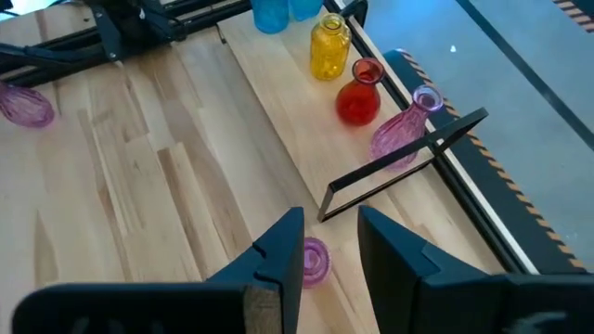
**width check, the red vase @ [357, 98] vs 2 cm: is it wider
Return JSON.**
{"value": true}

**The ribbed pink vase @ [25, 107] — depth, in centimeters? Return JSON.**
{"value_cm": 46.8}

